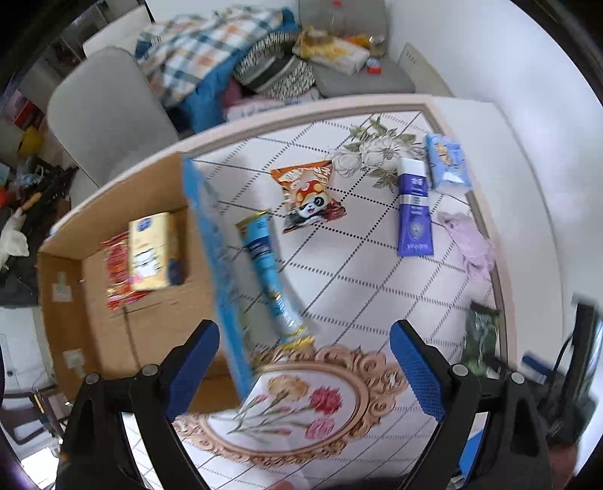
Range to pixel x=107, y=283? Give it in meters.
It's about 0.273 m away.

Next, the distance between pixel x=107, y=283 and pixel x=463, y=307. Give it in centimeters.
Just about 56.4 cm.

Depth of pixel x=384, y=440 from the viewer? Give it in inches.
I'd estimate 10.2 in.

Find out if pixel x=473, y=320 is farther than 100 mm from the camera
yes

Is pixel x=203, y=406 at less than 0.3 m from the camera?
yes

